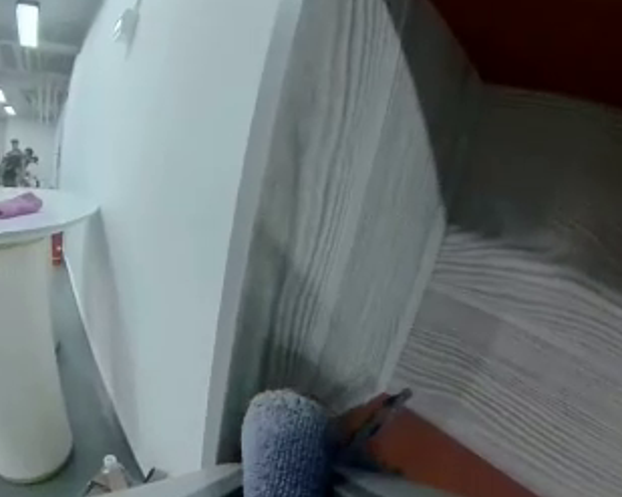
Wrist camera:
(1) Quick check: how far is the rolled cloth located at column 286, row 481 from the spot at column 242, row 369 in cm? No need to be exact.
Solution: 4 centimeters
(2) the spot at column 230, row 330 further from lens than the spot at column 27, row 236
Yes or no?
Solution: no
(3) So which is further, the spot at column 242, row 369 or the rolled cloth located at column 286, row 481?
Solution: the spot at column 242, row 369
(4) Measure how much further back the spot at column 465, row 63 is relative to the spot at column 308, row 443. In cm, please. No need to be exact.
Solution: 6 centimeters
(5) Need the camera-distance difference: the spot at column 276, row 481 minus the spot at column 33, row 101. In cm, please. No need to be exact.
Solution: -315 centimeters
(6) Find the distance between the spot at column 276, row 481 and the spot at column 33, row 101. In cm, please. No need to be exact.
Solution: 542 centimeters
